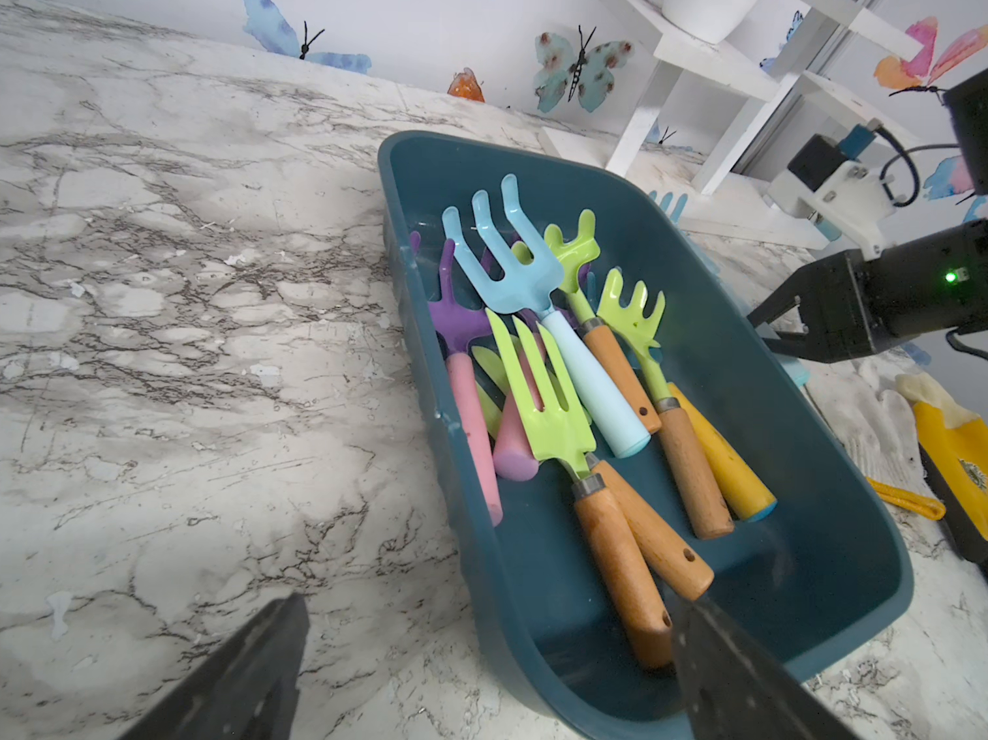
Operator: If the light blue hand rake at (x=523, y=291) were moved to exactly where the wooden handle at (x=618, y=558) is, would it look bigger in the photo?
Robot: Yes.
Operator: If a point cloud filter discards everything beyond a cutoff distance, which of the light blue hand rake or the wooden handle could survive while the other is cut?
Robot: The wooden handle.
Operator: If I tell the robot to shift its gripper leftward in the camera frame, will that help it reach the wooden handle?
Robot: No.
